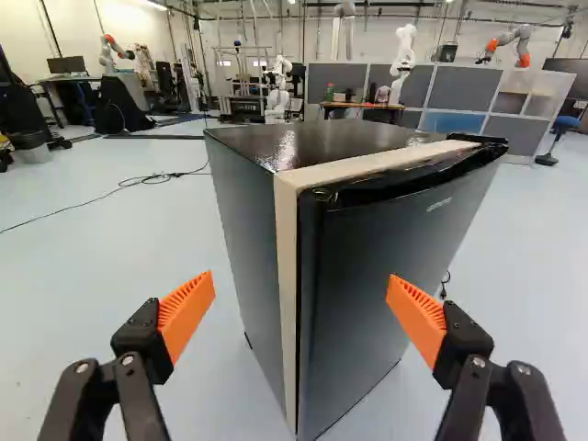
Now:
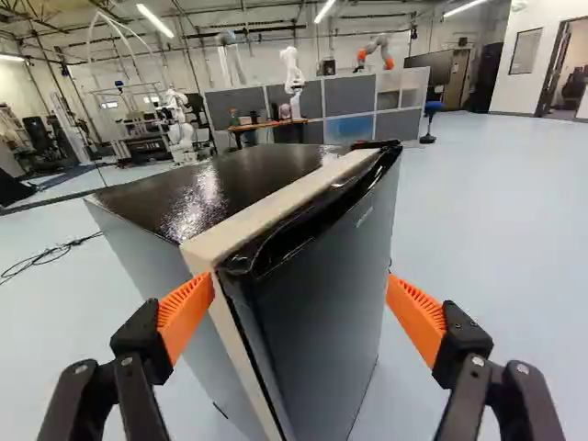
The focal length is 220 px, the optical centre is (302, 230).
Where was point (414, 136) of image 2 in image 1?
[530, 152]
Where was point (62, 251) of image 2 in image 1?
[165, 178]
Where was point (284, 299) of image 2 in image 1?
[341, 242]
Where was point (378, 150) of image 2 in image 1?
[477, 144]
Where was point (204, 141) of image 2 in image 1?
[295, 111]
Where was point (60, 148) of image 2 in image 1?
[178, 94]
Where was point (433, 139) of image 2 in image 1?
[553, 161]
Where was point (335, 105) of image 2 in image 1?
[442, 96]
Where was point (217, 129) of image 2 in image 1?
[310, 101]
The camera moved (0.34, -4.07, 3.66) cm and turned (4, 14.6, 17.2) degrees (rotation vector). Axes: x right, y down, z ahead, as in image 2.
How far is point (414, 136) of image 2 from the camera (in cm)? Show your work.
Same point in image 1: (530, 152)
Lens distortion: too large to triangulate
Depth by eye ≈ 398.7 cm
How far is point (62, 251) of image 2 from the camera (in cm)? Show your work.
Same point in image 1: (165, 178)
Lens distortion: too large to triangulate
Depth by eye ≈ 190.7 cm
